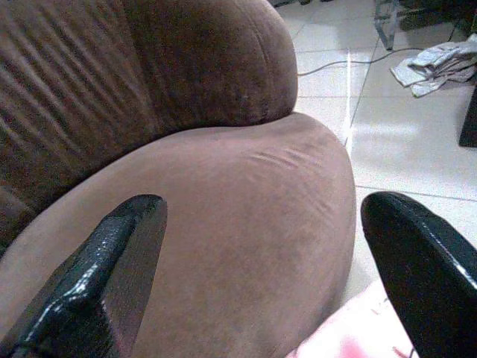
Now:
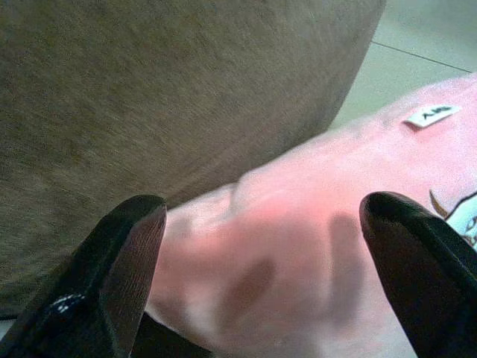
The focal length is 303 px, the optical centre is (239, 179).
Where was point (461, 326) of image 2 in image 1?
on the gripper
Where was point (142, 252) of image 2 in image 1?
on the gripper
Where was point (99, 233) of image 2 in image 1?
on the gripper
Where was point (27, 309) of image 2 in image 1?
on the gripper
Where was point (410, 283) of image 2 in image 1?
on the gripper
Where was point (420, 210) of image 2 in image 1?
on the gripper
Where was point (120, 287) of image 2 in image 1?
on the gripper
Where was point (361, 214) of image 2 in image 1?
on the gripper
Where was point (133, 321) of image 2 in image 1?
on the gripper
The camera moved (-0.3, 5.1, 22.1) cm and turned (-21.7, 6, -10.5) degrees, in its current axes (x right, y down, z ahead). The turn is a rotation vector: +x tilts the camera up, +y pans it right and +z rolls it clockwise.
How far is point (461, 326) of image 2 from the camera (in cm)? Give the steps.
In image 1: it moves with the camera, so can't triangulate
Depth ≈ 6.1 cm
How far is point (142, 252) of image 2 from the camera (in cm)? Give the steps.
In image 1: it moves with the camera, so can't triangulate
Depth ≈ 8.2 cm
